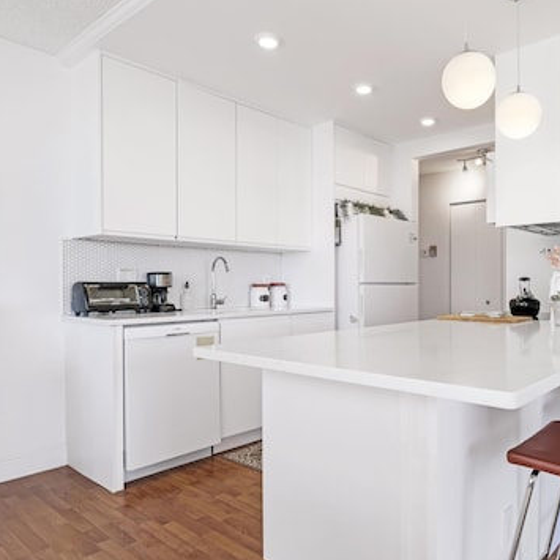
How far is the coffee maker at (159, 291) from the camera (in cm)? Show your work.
Endpoints: (158, 271), (164, 312)
Physical size ≈ 27.5 cm
Apparent size = √((164 - 158)² + (312 - 271)²) = 41 px
Focal length ≈ 520 px
Depth = focal length × physical size / apparent size = 520 × 27.5 / 41 = 348.8 cm
